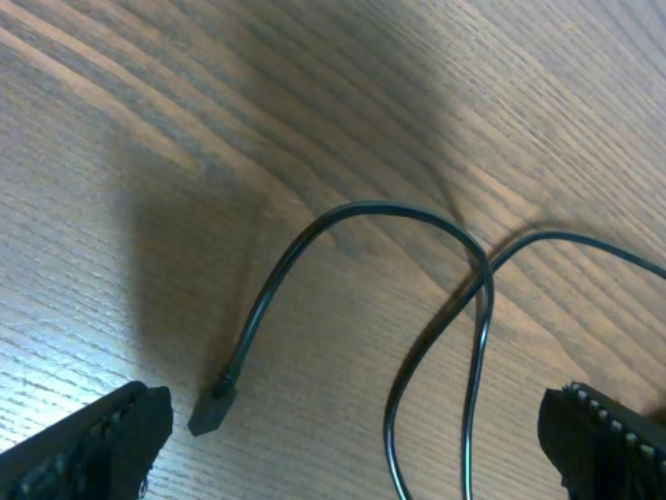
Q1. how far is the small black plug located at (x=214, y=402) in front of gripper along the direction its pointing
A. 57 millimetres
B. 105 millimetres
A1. A. 57 millimetres

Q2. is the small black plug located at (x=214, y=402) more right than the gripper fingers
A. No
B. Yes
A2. A. No

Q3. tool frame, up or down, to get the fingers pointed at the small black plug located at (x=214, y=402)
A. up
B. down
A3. B. down

